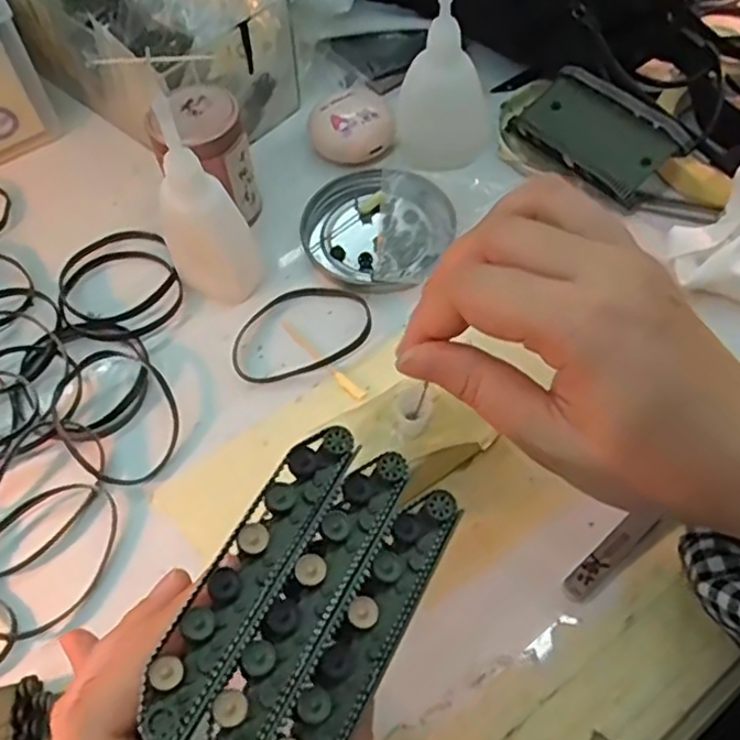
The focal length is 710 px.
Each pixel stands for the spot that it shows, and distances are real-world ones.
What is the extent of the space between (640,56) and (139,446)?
0.35 meters

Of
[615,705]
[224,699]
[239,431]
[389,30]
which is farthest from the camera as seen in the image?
[389,30]

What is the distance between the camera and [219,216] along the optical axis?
321 millimetres

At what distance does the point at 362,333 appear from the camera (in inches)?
13.35

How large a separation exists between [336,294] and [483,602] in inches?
6.40

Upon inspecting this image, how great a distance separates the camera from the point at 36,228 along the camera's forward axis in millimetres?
392

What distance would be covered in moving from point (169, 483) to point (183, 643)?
5.60 inches

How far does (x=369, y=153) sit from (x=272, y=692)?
0.973 feet

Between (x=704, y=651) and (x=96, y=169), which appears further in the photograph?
(x=96, y=169)

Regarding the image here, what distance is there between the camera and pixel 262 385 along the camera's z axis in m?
0.33

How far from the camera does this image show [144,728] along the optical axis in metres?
0.16

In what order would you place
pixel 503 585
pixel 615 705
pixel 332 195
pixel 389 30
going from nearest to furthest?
pixel 615 705 → pixel 503 585 → pixel 332 195 → pixel 389 30

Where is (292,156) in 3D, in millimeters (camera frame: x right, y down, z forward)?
(-45, -123, 407)

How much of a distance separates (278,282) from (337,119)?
102mm

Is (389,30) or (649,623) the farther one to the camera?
(389,30)

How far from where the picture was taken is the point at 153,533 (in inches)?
11.70

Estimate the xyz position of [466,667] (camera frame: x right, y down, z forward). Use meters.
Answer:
(0.036, 0.112, 0.266)

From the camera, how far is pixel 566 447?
0.723 ft

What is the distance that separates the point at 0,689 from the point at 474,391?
204mm

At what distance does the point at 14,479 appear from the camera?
0.31 metres

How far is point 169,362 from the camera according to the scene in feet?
1.12

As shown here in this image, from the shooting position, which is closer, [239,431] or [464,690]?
[464,690]

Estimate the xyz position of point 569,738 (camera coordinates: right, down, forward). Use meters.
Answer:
(0.071, 0.130, 0.249)
